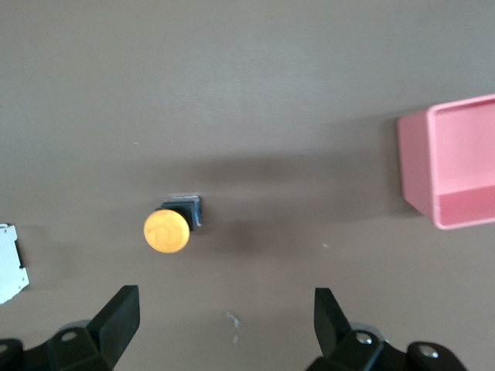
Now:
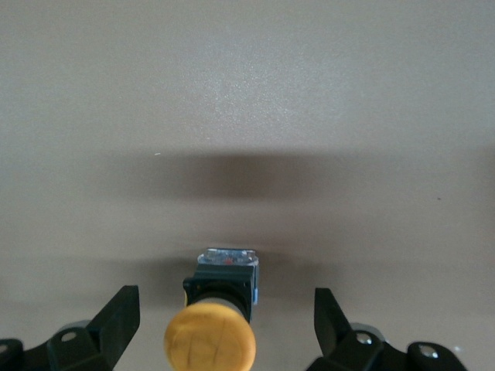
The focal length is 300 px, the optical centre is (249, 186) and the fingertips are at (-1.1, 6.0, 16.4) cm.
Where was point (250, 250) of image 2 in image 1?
[196, 195]
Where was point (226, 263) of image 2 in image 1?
[179, 201]
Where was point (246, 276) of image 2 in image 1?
[189, 205]
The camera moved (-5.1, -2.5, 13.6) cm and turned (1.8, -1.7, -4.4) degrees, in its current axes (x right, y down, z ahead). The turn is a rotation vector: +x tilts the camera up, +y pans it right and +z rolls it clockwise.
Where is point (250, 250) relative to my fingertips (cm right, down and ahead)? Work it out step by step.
Same point in image 1: (196, 195)
Lens distortion: small
With the camera's turn undone = (196, 195) rotated by (-1.8, 1.7, 4.4) degrees = (204, 201)
Parallax in y = 201 − 250 = -49 px
Pixels from centre = 201 − 186 = 15 px
Depth = (focal length × move down − pixels from centre × move ahead) / parallax = (300 × (-2.5) − 15 × 13.6) / (-49) = (-750 − 204) / (-49) = -954 / (-49) = 19.5 cm
Right of the camera = (x − centre x) × depth / focal length = (250 − 249) × 19.5 / 300 = 0.1 cm
Down from the camera = (y − centre y) × depth / focal length = (250 − 186) × 19.5 / 300 = 4.2 cm
Offset = (right, down, depth) − fingertips = (0.1, 4.2, 19.5) − (-1.1, 6.0, 16.4) = (1.2, -1.8, 3.1) cm
Would closing now pinch that exact spot? no
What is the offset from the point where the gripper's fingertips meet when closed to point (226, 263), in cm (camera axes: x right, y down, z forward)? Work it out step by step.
Same point in image 1: (179, 201)
Lens distortion: small
With the camera's turn undone = (179, 201) rotated by (-1.8, 1.7, 4.4) degrees = (187, 205)
Parallax in y = 205 − 263 = -58 px
Pixels from centre = 205 − 186 = 19 px
Depth = (focal length × move down − pixels from centre × move ahead) / parallax = (300 × (-2.5) − 19 × 13.6) / (-58) = (-750 − 258.4) / (-58) = -1008.4 / (-58) = 17.4 cm
Right of the camera = (x − centre x) × depth / focal length = (226 − 249) × 17.4 / 300 = -1.3 cm
Down from the camera = (y − centre y) × depth / focal length = (263 − 186) × 17.4 / 300 = 4.5 cm
Offset = (right, down, depth) − fingertips = (-1.3, 4.5, 17.4) − (-1.1, 6.0, 16.4) = (-0.2, -1.5, 1.0) cm
Would closing now pinch that exact spot? maybe
